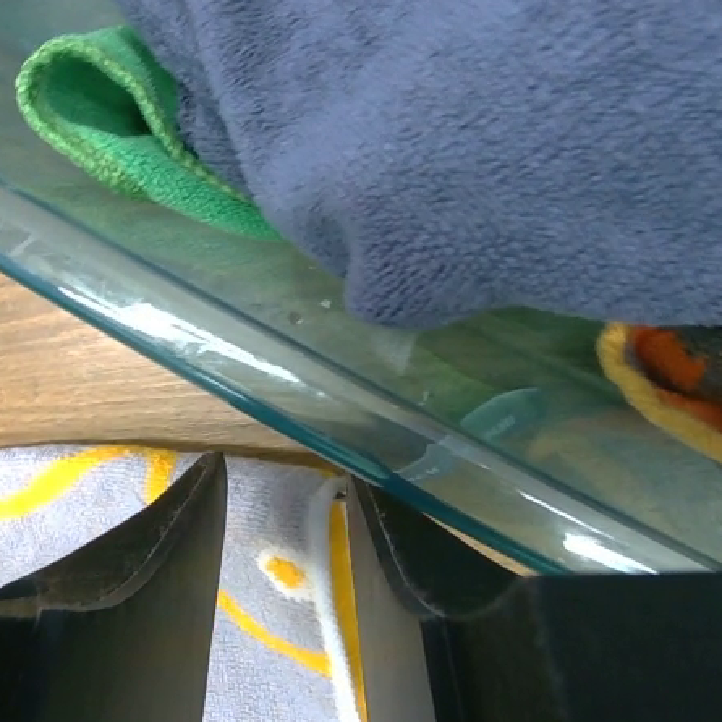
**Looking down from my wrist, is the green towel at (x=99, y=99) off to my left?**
yes

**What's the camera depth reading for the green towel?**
0.133 m

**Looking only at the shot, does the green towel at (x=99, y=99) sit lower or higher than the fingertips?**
higher

